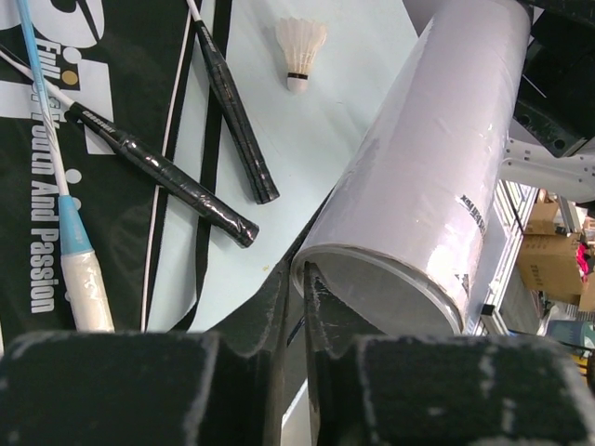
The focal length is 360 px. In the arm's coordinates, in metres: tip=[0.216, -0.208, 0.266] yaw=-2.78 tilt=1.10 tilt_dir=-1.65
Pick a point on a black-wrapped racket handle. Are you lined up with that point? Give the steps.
Black-wrapped racket handle: pixel (224, 87)
Going straight down, the gripper lands at: (296, 268)
Error right in the image ≈ 0.088 m (measured parallel to the ground, though from here the point appears left of the landing spot)
Error up in the image ≈ 0.181 m
Image right, in the arm's axes = (cos(yaw), sin(yaw)) = (cos(-2.78), sin(-2.78)) = (-0.935, -0.354)
Image up, in the arm's axes = (-sin(yaw), cos(yaw)) = (0.354, -0.935)
Move = error right × image right + error up × image up = 0.088 × (-0.935, -0.354) + 0.181 × (0.354, -0.935) = (-0.018, -0.200) m
New position = tip + move = (0.216, -0.208) + (-0.018, -0.200) = (0.198, -0.408) m
Distance to move = √((-0.018)² + (-0.200)²) = 0.201 m
Lined up (within 0.02 m)? 0.201 ≥ 0.02, so no
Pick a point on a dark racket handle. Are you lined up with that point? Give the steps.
Dark racket handle: pixel (178, 183)
Going straight down, the gripper lands at: (296, 268)
Error right in the image ≈ 0.037 m (measured parallel to the ground, though from here the point appears left of the landing spot)
Error up in the image ≈ 0.070 m
Image right, in the arm's axes = (cos(yaw), sin(yaw)) = (cos(-2.78), sin(-2.78)) = (-0.935, -0.354)
Image up, in the arm's axes = (-sin(yaw), cos(yaw)) = (0.354, -0.935)
Move = error right × image right + error up × image up = 0.037 × (-0.935, -0.354) + 0.070 × (0.354, -0.935) = (-0.010, -0.079) m
New position = tip + move = (0.216, -0.208) + (-0.010, -0.079) = (0.206, -0.287) m
Distance to move = √((-0.010)² + (-0.079)²) = 0.080 m
Lined up (within 0.02 m)? 0.080 ≥ 0.02, so no
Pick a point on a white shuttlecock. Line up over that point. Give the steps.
White shuttlecock: pixel (300, 37)
Going straight down, the gripper lands at: (296, 268)
Error right in the image ≈ 0.181 m
Error up in the image ≈ 0.263 m
Image right, in the arm's axes = (cos(yaw), sin(yaw)) = (cos(-2.78), sin(-2.78)) = (-0.935, -0.354)
Image up, in the arm's axes = (-sin(yaw), cos(yaw)) = (0.354, -0.935)
Move = error right × image right + error up × image up = 0.181 × (-0.935, -0.354) + 0.263 × (0.354, -0.935) = (-0.076, -0.310) m
New position = tip + move = (0.216, -0.208) + (-0.076, -0.310) = (0.140, -0.518) m
Distance to move = √((-0.076)² + (-0.310)²) = 0.319 m
Lined up to begin with (within 0.02 m)? 0.319 ≥ 0.02, so no
